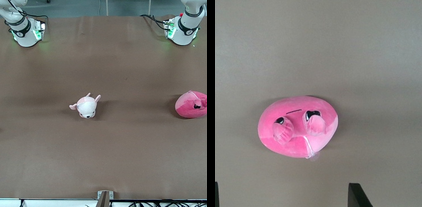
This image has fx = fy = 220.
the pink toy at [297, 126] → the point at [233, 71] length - 24 centimetres.
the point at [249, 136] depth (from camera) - 59 centimetres.
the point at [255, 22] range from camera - 54 centimetres.
